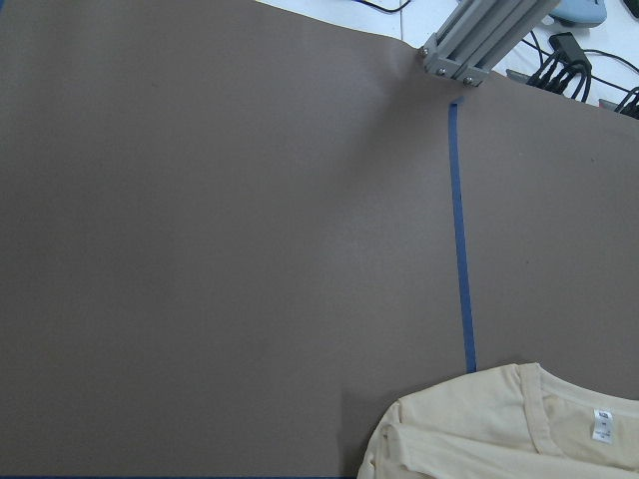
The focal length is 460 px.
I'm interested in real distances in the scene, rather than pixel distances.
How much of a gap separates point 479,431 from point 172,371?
9.23 inches

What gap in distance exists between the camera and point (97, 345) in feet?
0.964

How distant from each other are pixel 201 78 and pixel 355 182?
0.155m

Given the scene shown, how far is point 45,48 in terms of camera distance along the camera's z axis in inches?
13.67

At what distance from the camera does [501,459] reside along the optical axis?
0.355 metres

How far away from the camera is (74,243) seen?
0.309 meters

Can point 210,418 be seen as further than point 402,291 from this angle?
No

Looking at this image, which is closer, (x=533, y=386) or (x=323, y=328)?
(x=323, y=328)

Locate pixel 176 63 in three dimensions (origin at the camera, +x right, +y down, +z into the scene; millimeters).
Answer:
(-118, -147, 381)

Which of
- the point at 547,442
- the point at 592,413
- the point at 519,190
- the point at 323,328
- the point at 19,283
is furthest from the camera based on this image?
the point at 519,190

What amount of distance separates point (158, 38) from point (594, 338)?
0.470m

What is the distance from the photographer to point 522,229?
449mm

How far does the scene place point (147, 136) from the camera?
35.2cm

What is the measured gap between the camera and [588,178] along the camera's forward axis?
1.665ft

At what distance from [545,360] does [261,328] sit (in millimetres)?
253

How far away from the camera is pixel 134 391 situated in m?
0.292

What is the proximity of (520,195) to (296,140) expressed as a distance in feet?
0.770

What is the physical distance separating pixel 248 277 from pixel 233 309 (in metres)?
0.026

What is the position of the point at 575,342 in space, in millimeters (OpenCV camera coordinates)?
(233, 92, 422)

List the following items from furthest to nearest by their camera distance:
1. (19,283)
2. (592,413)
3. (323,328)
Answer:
(592,413)
(323,328)
(19,283)

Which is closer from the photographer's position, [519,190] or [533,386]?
[533,386]

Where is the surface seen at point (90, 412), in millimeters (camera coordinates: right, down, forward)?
(-139, 103, 281)

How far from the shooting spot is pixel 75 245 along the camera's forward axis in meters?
0.309
